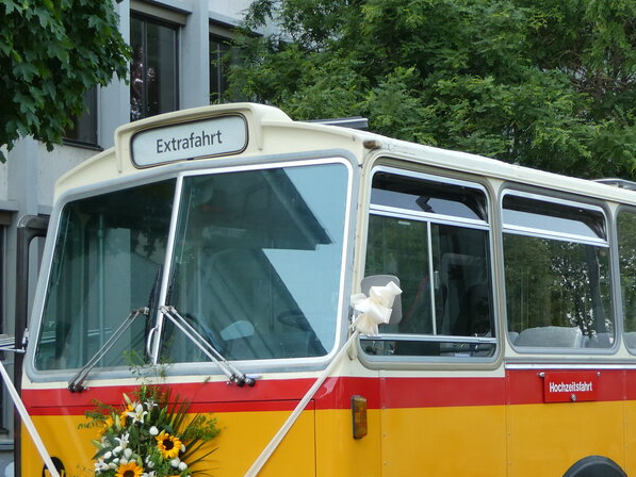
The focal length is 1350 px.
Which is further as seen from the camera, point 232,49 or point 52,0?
point 232,49

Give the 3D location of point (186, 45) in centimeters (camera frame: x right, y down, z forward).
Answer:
(-199, -294, 2096)

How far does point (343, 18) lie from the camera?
1731 centimetres

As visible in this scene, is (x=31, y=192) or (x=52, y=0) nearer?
(x=52, y=0)

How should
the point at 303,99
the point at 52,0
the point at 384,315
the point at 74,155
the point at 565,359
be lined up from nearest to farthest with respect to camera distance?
the point at 384,315 → the point at 565,359 → the point at 52,0 → the point at 303,99 → the point at 74,155

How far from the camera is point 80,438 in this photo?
7.05 meters

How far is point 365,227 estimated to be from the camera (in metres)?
6.48

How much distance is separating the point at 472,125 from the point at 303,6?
407 centimetres

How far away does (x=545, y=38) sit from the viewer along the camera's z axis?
17312 millimetres

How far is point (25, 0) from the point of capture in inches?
370

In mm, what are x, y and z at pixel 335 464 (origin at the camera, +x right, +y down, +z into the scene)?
(77, 1036, 6168)

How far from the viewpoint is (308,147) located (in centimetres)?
671

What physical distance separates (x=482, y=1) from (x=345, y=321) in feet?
34.6

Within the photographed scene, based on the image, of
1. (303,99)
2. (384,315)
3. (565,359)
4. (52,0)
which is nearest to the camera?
(384,315)

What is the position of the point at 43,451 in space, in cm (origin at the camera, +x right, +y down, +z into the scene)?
(-144, 112, 713)

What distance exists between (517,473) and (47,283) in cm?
281

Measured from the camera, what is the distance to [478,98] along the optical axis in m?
15.5

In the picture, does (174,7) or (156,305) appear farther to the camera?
(174,7)

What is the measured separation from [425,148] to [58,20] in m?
3.78

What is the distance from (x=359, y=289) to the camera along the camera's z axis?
6.37 m

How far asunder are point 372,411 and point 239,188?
52.9 inches

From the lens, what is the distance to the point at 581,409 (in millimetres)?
7818

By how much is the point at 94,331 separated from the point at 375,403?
5.76ft
